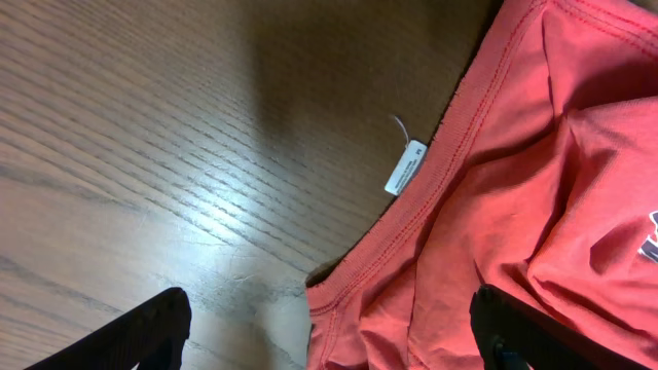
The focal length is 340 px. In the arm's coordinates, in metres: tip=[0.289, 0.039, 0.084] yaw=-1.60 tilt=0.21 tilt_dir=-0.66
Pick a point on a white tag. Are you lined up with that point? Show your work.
White tag: at (409, 162)
Where the gripper would land: (308, 198)
Error right in the image ≈ 0.055 m
Error up in the image ≈ 0.020 m
Image right, in the arm's axes = (cos(yaw), sin(yaw)) = (cos(-1.60), sin(-1.60)) = (-0.029, -1.000)
Image up, in the arm's axes = (-sin(yaw), cos(yaw)) = (1.000, -0.029)
Move = error right × image right + error up × image up = 0.055 × (-0.029, -1.000) + 0.020 × (1.000, -0.029) = (0.018, -0.056) m
Goal = tip + move = (0.289, 0.039) + (0.018, -0.056) = (0.307, -0.017) m
Length of the move = √(0.018² + (-0.056)²) = 0.059 m
Lined up (within 0.02 m)? 0.059 ≥ 0.02, so no
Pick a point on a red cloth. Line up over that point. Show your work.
Red cloth: at (517, 216)
Where the gripper would land: (308, 198)
Error right in the image ≈ 0.106 m
Error up in the image ≈ -0.003 m
Image right, in the arm's axes = (cos(yaw), sin(yaw)) = (cos(-1.60), sin(-1.60)) = (-0.029, -1.000)
Image up, in the arm's axes = (-sin(yaw), cos(yaw)) = (1.000, -0.029)
Move = error right × image right + error up × image up = 0.106 × (-0.029, -1.000) + (-0.003) × (1.000, -0.029) = (-0.006, -0.106) m
Goal = tip + move = (0.289, 0.039) + (-0.006, -0.106) = (0.283, -0.067) m
Length of the move = √((-0.006)² + (-0.106)²) = 0.106 m
Lined up already (within 0.02 m)? 0.106 ≥ 0.02, so no
